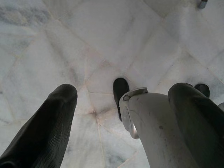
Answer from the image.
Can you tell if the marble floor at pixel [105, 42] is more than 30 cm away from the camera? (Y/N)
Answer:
Y
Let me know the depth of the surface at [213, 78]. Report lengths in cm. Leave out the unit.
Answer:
58.4
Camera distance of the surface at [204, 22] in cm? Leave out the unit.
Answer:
57.2
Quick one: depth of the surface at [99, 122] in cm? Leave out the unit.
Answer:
61.0
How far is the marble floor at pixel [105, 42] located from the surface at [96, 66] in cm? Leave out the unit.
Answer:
10.4
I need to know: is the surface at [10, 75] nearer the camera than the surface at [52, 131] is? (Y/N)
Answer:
N
